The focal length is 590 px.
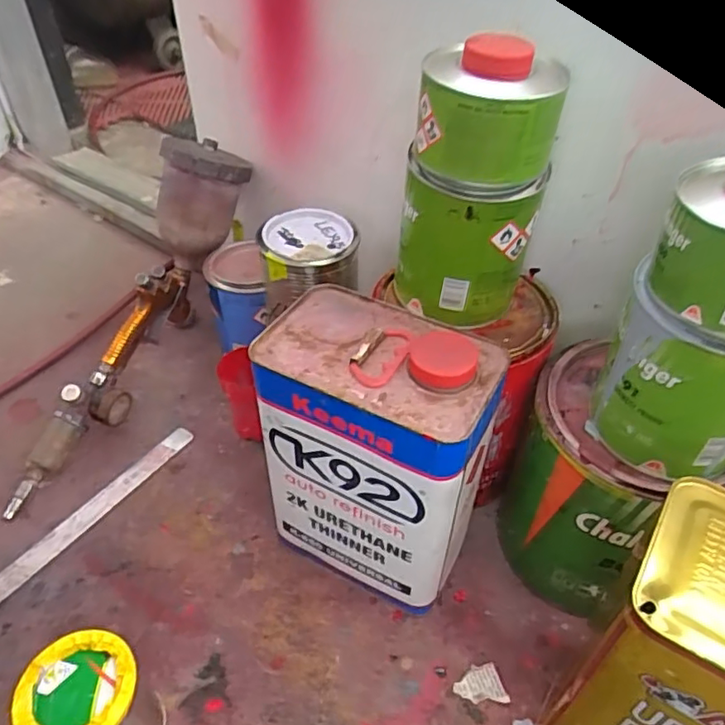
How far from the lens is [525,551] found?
53.8 cm

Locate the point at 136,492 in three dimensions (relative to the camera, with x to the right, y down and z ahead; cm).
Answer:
(-23.7, 13.7, 62.2)

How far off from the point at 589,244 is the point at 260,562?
42.6 centimetres

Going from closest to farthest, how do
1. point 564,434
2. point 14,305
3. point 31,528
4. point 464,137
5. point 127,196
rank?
point 464,137 → point 564,434 → point 31,528 → point 14,305 → point 127,196

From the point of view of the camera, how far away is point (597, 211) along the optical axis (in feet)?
1.67

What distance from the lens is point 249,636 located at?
51.9 centimetres

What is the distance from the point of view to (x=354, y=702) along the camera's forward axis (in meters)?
0.48

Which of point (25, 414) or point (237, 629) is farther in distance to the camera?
point (25, 414)

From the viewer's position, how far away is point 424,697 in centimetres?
48.6

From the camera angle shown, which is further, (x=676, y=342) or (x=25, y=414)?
(x=25, y=414)

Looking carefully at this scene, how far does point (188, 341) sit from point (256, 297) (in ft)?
0.63

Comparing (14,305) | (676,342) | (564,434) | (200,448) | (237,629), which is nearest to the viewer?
(676,342)

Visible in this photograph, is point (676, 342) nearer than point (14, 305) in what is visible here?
Yes

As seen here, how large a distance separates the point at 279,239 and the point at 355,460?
268mm

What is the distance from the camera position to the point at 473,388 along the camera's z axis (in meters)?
0.40

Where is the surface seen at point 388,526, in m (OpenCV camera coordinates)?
(0.020, 0.126, 0.454)

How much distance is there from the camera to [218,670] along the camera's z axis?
499mm

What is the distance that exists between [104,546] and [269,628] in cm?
18.7

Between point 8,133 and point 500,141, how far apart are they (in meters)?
1.18

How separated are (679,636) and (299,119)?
0.76 metres

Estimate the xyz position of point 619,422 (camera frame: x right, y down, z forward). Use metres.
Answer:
(0.183, 0.043, 0.422)

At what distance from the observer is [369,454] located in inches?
16.11

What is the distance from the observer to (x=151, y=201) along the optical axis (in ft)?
3.37
